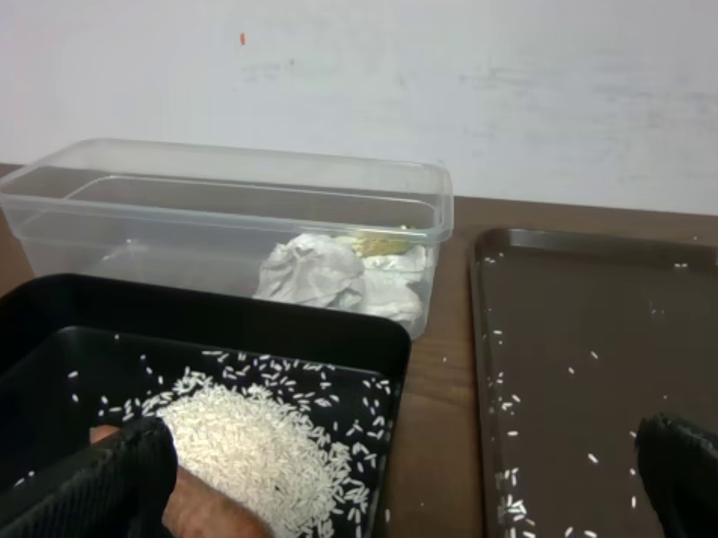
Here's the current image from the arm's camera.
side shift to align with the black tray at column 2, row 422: left 23.3 cm
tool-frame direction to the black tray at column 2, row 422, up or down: down
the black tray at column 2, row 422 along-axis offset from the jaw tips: 14.2 cm
